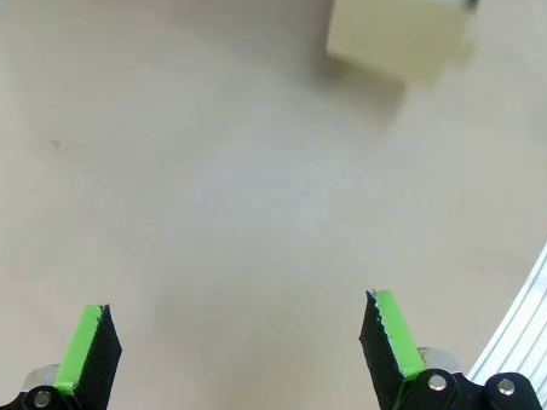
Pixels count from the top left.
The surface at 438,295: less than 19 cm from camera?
No.

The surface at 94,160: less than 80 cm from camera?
Yes.

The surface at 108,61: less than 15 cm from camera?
No.

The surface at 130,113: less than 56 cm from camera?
Yes.

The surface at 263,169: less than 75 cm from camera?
Yes.

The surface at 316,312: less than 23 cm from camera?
No.

